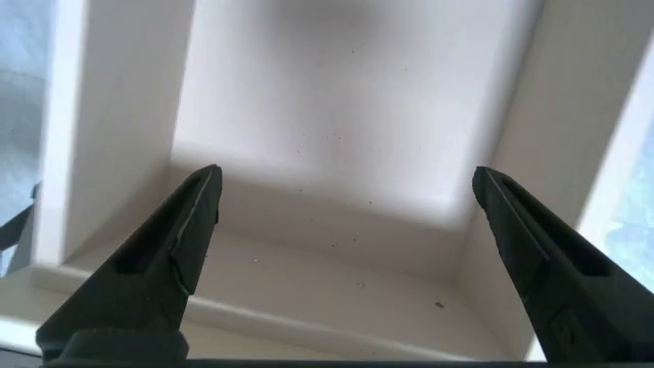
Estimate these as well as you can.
**How far does point [475, 107] lie from the point of view of this shot? A rough figure will do. Don't use digits.**
three hundred one millimetres

**depth of point [527, 110]
A rough figure will do. Don't use digits.**
two hundred seventy-two millimetres

**What's the distance from my viewpoint to point [563, 127]? A rough figure will do. Don't use digits.**
two hundred twenty-eight millimetres

**Depth to point [217, 312], please. A rough figure will do. Don't use digits.**
two hundred twelve millimetres

